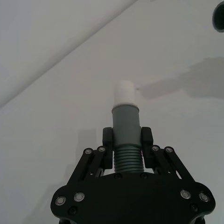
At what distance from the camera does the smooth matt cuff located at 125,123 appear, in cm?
Around 14.7 cm.
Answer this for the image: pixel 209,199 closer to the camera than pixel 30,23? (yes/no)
Yes
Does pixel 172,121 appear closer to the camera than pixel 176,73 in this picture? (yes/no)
Yes
